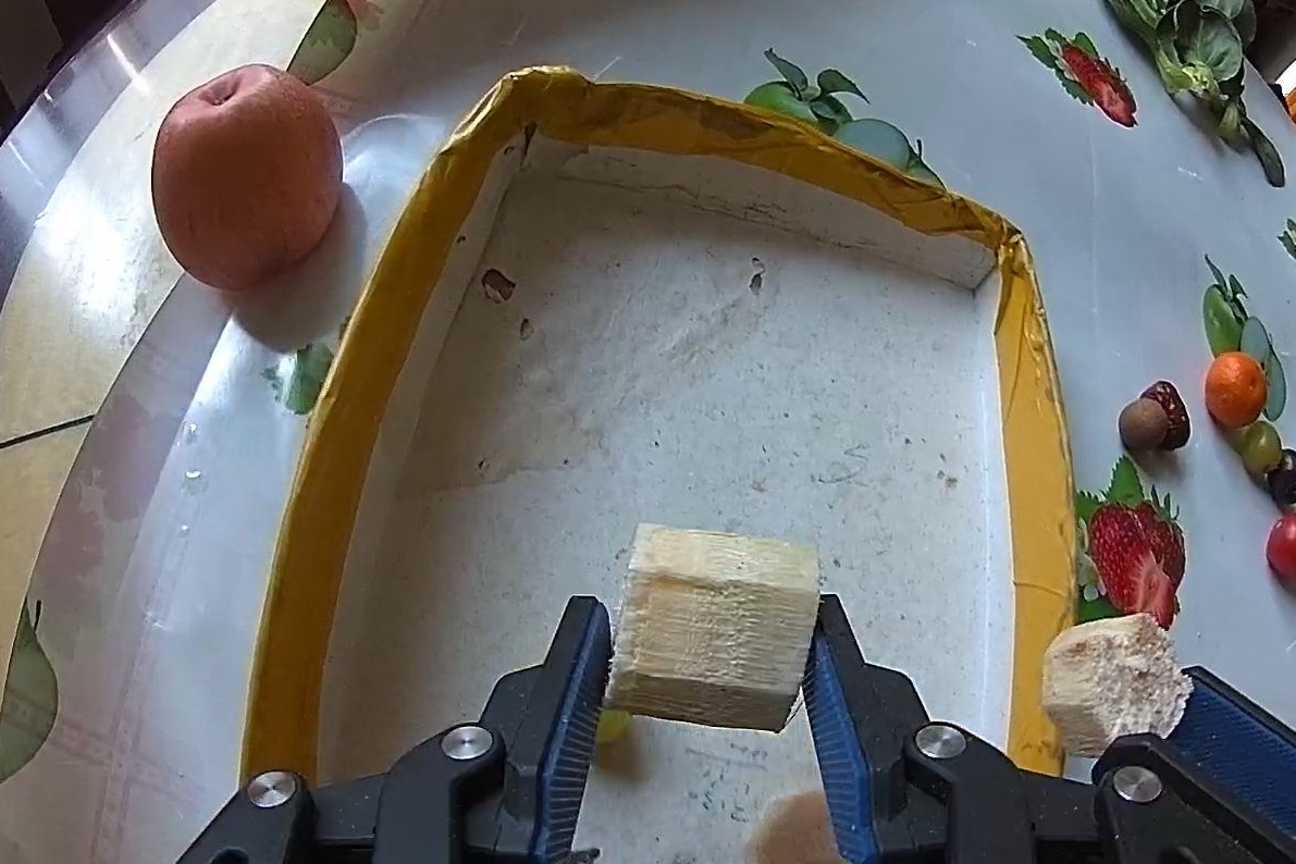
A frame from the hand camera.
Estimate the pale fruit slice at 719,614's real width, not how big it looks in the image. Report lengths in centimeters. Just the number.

3.0

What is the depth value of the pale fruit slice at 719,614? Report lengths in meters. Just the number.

0.103

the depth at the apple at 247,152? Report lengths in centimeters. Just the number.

14.7

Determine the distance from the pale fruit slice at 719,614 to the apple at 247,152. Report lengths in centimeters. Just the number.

17.9

